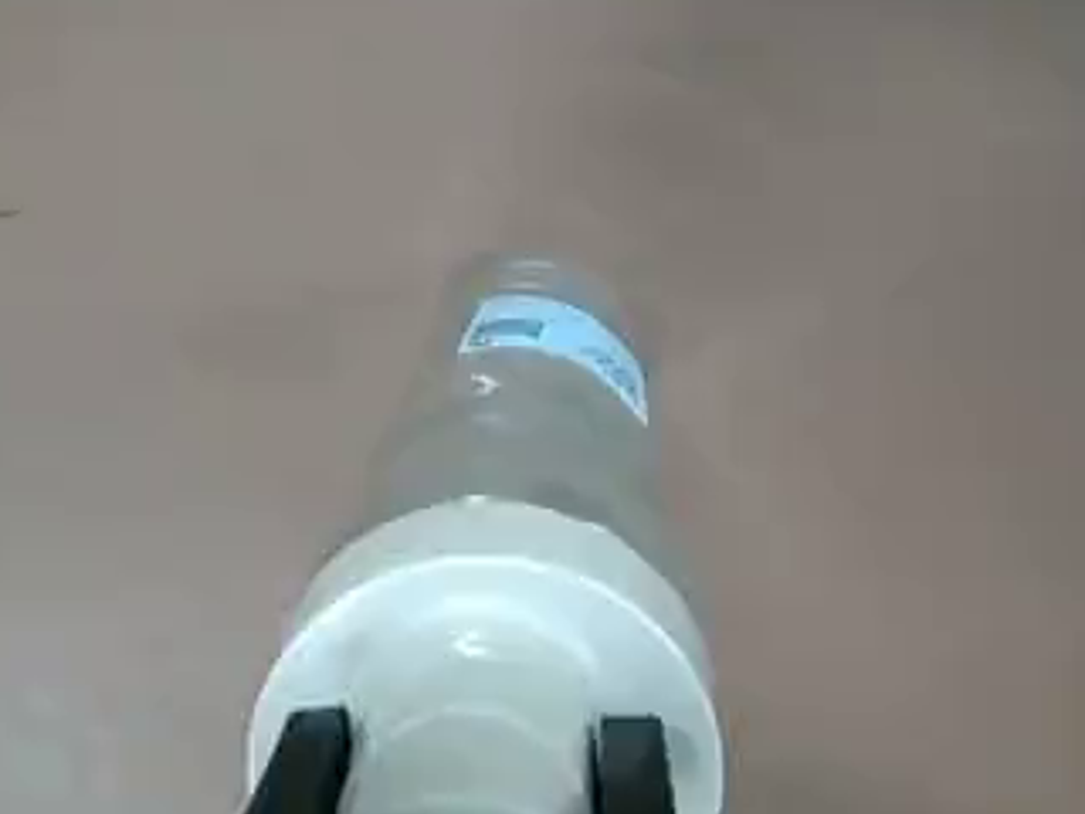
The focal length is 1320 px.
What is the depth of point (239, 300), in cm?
37.5
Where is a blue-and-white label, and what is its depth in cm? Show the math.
Pixel: (540, 323)
Opposite edges: (473, 314), (642, 375)
Size in pixels = sqrt((642 - 473)**2 + (375 - 314)**2) = 180 px
Physical size ~ 4.3 cm
Depth = focal length * physical size / size in pixels = 1320 * 4.3 / 180 = 31.5 cm
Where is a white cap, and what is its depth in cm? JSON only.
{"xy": [479, 625], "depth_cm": 15.5}
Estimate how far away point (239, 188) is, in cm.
36.8
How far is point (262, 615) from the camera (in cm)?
39.5
